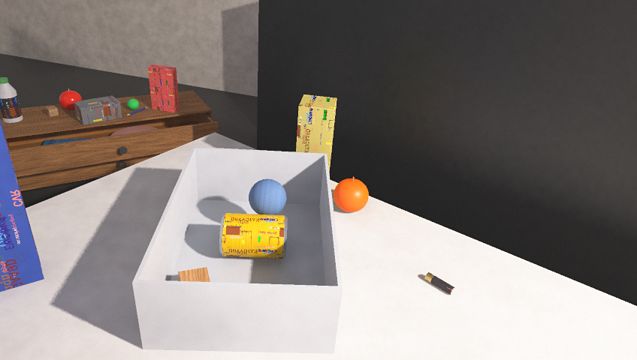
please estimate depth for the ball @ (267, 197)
Looks like 80.1 centimeters.

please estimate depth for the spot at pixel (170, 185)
Looks like 100.2 centimeters.

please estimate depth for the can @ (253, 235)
Looks like 77.1 centimeters.

